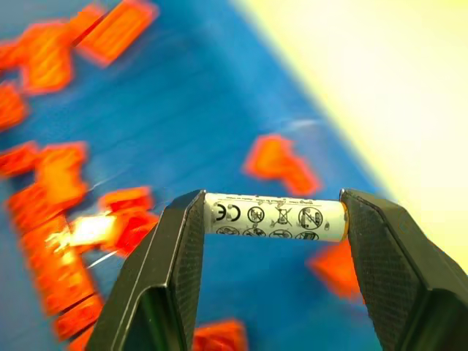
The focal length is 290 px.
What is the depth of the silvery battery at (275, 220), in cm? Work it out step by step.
Physical span ~ 1.3 cm
Opposite edges: (274, 237), (277, 197)
Apparent span = sqrt((277 - 274)**2 + (237 - 197)**2) = 40 px
Depth = focal length * physical span / apparent span = 290 * 1.3 / 40 = 9.4 cm
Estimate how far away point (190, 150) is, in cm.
21.8
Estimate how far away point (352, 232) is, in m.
0.091
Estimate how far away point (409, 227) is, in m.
0.070
